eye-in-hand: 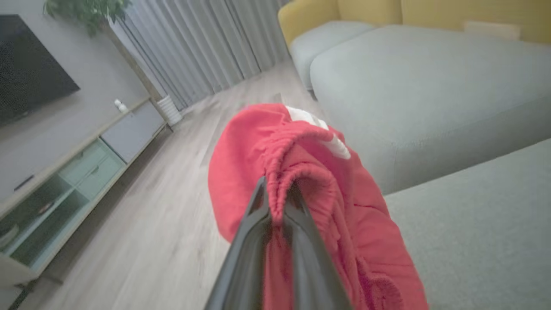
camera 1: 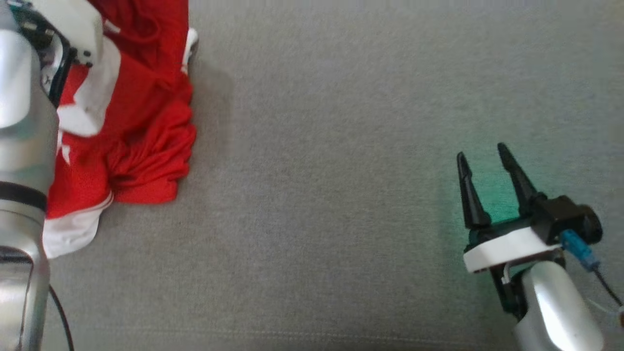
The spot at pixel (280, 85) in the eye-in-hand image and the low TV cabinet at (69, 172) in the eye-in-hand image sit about 2.1 m from each other.
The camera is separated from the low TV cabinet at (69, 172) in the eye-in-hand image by 1.4 m.
